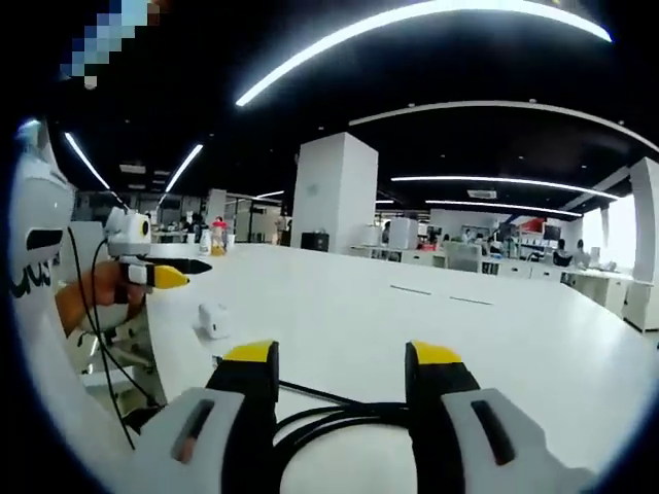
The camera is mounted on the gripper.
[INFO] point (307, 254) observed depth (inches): 36.6
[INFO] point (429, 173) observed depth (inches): 179.6
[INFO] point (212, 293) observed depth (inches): 13.9
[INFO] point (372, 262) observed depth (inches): 34.5
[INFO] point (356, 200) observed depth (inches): 105.9
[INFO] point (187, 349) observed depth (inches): 7.0
